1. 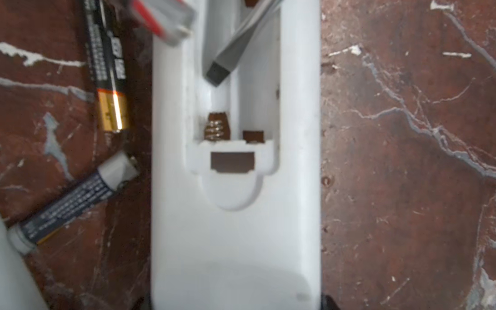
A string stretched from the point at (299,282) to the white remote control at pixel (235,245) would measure 0.8 inches.
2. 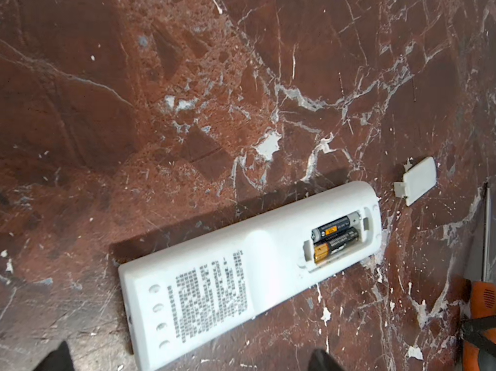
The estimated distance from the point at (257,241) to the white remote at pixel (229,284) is 1.0 inches.
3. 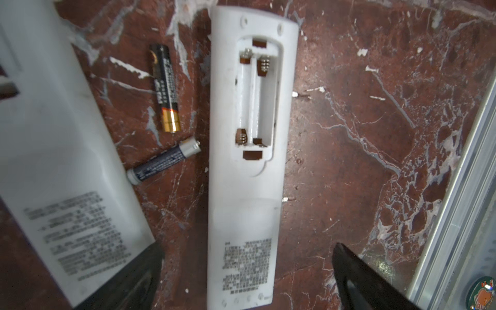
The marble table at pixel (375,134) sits 5.7 inches from the camera.
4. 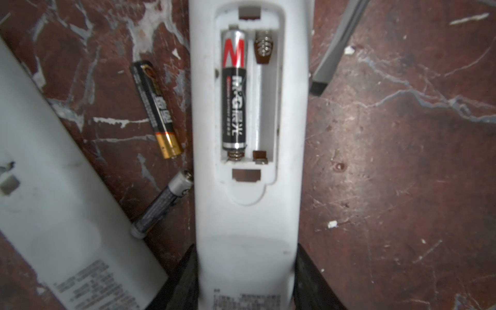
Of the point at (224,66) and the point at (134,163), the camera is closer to the point at (224,66).
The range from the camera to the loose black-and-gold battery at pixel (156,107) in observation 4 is 3.2 inches.
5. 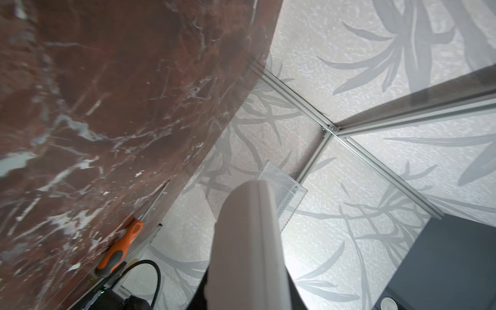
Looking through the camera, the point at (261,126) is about 29.2 inches away.
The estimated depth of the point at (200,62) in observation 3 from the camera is 4.1 inches.
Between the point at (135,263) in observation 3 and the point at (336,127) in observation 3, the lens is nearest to the point at (135,263) in observation 3.
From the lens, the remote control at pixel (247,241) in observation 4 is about 3.0 inches away.
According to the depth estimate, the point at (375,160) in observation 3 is 5.9 inches from the camera.
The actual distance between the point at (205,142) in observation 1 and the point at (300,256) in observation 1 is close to 1.5 inches.
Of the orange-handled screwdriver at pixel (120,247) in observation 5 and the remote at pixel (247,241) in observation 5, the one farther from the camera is the orange-handled screwdriver.
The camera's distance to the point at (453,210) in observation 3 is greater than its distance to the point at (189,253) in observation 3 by 2.4 inches.
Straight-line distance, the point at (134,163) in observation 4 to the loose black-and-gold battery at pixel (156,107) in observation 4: 1.4 inches.
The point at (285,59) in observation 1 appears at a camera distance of 3.2 inches.
